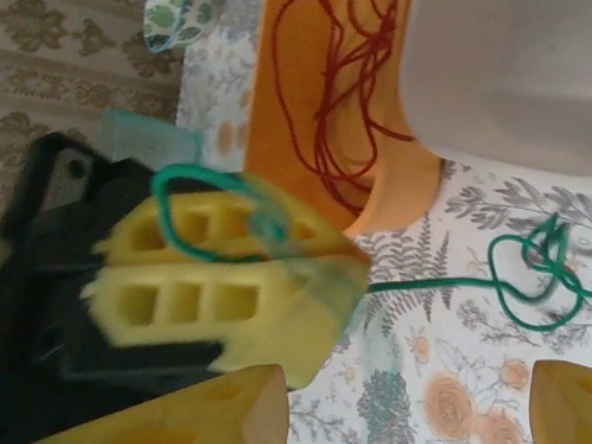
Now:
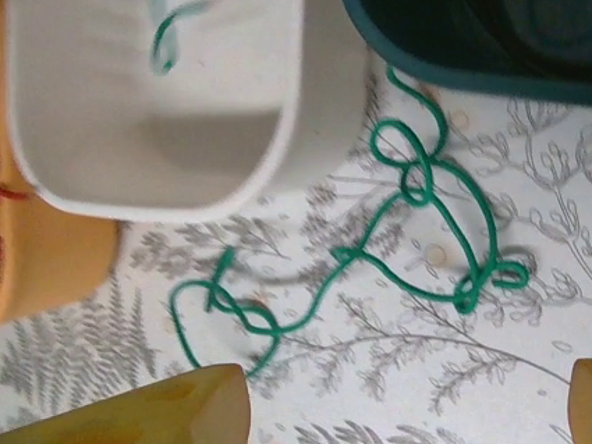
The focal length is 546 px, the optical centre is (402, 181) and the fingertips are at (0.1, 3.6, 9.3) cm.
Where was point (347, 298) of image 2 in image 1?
out of view
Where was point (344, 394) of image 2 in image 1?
out of view
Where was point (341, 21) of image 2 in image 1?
out of view
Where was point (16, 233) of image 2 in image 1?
[387, 163]
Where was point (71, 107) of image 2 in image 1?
[441, 70]
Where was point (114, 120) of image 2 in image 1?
[471, 86]
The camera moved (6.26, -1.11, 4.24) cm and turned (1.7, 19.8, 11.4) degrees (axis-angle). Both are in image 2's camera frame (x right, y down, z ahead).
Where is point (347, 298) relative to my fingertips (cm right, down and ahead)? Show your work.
Match in image 1: out of view, so can't triangulate
Estimated depth ≈ 23.8 cm
Right of the camera = (x - centre x) * depth / focal length = (347 - 402) * 23.8 / 546 = -2.4 cm
Down from the camera = (y - centre y) * depth / focal length = (298 - 181) * 23.8 / 546 = 5.1 cm
From the fingertips = (right, down, depth) - fingertips = (-2.4, 5.1, 23.8) - (0.1, 3.6, 9.3) = (-2.5, 1.5, 14.5) cm
Would closing now pinch that exact spot? no
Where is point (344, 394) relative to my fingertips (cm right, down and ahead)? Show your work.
Match in image 1: out of view, so can't triangulate
Estimated depth ≈ 23.9 cm
Right of the camera = (x - centre x) * depth / focal length = (344 - 402) * 23.9 / 546 = -2.5 cm
Down from the camera = (y - centre y) * depth / focal length = (394 - 181) * 23.9 / 546 = 9.3 cm
From the fingertips = (right, down, depth) - fingertips = (-2.5, 9.3, 23.9) - (0.1, 3.6, 9.3) = (-2.6, 5.7, 14.6) cm
Would closing now pinch that exact spot? no
